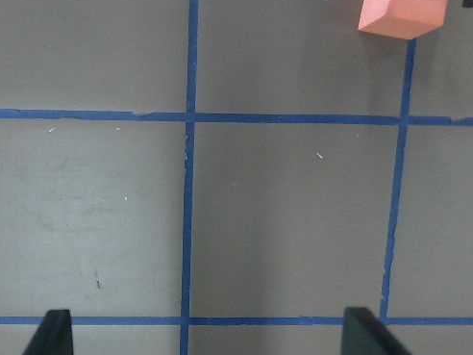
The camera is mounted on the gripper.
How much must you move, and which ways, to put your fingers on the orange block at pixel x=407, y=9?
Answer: Seen from the gripper's frame, the fingertips reach the orange block at pixel x=407, y=9 by moving 8.0 in to the right, 6.6 in up and 12.4 in forward.
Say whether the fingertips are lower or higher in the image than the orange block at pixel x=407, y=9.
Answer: The fingertips are lower in the image.
